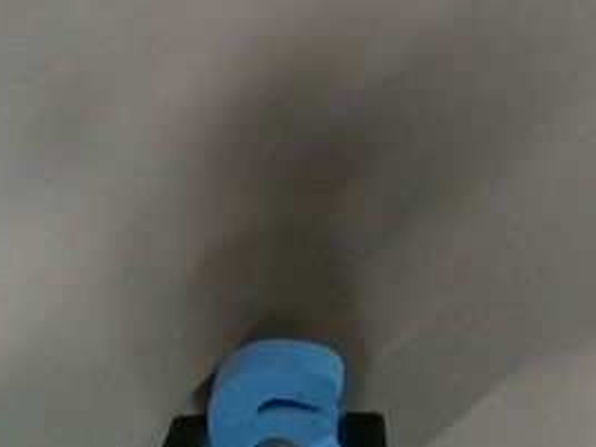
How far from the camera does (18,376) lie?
156 millimetres

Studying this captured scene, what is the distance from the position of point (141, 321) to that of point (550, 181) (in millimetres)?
74

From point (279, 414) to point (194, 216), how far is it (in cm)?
3.6

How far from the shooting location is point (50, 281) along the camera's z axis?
14.8cm

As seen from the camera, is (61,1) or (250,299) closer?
(61,1)

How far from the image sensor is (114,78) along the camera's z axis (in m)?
0.13

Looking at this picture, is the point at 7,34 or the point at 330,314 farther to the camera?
the point at 330,314

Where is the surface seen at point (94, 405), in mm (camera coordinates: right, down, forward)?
(-36, 32, 158)

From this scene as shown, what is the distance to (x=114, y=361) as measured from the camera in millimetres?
155

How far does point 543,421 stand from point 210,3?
9.8 cm

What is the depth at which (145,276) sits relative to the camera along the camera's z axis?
0.485ft

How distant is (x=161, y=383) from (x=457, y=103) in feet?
0.23

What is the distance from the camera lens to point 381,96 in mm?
135

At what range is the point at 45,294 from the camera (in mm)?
149

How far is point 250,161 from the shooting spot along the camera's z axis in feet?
0.46

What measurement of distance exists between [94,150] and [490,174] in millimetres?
64

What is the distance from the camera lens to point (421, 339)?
15.4 cm

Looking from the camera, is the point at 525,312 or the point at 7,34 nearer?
the point at 7,34

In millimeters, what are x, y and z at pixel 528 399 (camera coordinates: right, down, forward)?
(43, 32, 161)

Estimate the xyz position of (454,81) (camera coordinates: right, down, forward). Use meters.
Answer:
(0.025, -0.023, 0.134)
